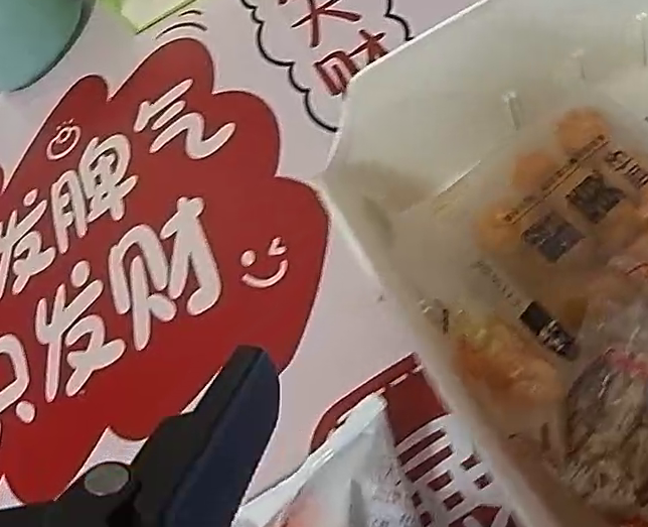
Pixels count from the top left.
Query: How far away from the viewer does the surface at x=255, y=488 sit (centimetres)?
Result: 26.4 cm
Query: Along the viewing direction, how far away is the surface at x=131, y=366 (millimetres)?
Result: 318 mm
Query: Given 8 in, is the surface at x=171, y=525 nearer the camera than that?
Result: Yes
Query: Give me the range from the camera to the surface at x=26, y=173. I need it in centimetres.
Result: 43.3 cm
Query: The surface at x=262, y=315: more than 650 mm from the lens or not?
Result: No
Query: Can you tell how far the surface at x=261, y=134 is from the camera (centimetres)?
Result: 34.6 cm
